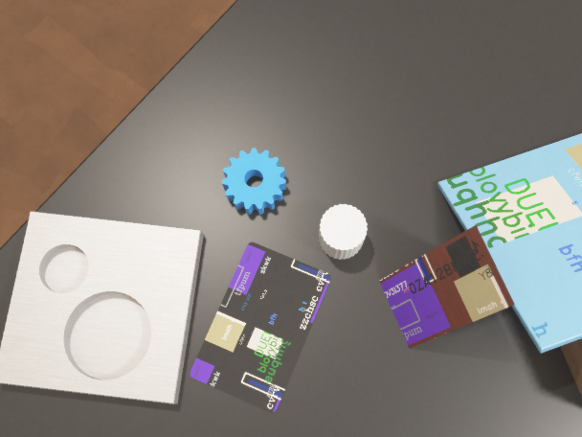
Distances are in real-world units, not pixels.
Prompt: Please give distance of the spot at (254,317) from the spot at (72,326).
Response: Approximately 4.2 in.

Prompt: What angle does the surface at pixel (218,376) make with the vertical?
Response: Approximately 90 deg.

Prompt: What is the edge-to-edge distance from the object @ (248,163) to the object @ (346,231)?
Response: Approximately 1.2 in.

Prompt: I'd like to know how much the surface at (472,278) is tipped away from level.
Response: Approximately 58 deg.

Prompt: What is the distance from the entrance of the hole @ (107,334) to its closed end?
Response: Approximately 0.4 in.

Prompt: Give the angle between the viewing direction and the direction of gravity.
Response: Approximately 14 deg.

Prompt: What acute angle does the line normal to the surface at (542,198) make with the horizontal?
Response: Approximately 63 deg.

